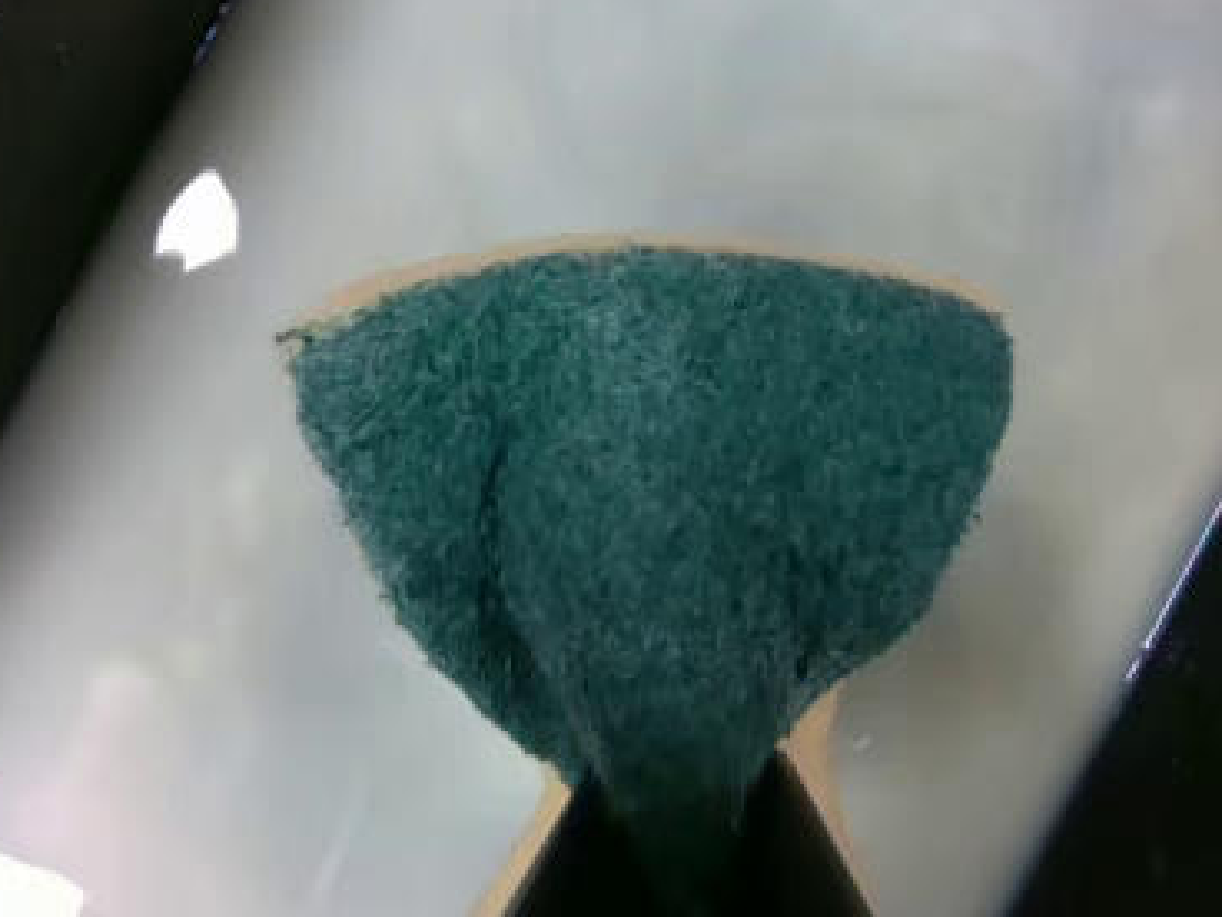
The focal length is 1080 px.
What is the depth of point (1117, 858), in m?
0.164
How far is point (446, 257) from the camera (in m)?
0.158
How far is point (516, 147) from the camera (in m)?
0.158
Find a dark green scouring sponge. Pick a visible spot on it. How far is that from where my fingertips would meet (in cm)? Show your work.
Where the fingertips would meet: at (684, 810), depth ≈ 9.5 cm
Dark green scouring sponge: at (652, 440), depth ≈ 8.0 cm
Forward = object depth − fingertip depth = 8.0 − 9.5 = -1.5 cm
Right of the fingertips ≈ -0.2 cm
Down from the fingertips ≈ -3.3 cm
Straight-line distance = √(forward² + right² + down²) = √((-1.5)² + (-0.2)² + (-3.3)²) = 3.6 cm
